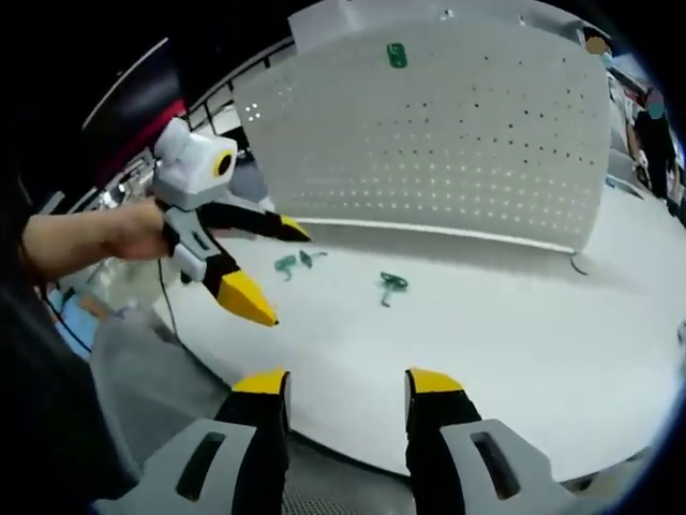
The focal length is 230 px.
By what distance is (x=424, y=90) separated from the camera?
24.0 cm

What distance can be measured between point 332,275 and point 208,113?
18.205 ft

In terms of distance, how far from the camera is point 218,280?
0.473 ft

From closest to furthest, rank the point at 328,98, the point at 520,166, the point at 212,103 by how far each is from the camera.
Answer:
the point at 520,166 < the point at 328,98 < the point at 212,103

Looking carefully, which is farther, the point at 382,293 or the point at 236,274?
the point at 382,293

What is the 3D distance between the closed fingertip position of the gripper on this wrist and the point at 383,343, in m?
0.14

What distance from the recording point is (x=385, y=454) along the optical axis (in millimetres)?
160

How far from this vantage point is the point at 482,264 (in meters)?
0.31

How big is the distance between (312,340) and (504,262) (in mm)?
316

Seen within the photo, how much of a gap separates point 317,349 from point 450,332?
167 mm

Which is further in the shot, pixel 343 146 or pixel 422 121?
pixel 343 146

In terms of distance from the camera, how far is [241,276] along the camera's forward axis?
0.15m

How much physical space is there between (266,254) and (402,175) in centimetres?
32.1

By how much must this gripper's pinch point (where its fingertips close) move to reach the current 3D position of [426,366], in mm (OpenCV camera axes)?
(76, 56, 96)

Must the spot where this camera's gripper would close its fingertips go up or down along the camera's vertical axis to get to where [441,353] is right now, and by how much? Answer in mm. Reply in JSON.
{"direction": "down", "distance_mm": 45}

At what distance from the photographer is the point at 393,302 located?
0.996ft

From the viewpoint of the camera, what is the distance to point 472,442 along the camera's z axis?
1.68 inches

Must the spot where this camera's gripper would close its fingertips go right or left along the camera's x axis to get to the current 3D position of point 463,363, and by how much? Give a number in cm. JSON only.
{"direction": "right", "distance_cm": 11.8}

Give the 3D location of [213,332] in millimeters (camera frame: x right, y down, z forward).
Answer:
(-230, 114, 332)

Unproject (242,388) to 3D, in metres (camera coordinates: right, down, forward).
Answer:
(-0.043, 0.051, 0.077)

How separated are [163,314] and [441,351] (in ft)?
1.88

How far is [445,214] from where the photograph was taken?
0.37 meters

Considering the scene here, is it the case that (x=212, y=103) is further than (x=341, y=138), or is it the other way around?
(x=212, y=103)

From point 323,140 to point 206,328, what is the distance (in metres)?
0.41

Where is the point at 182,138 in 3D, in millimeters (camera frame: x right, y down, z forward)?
(-133, -103, 126)

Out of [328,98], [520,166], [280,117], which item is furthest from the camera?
[280,117]

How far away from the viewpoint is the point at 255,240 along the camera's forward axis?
53.8cm
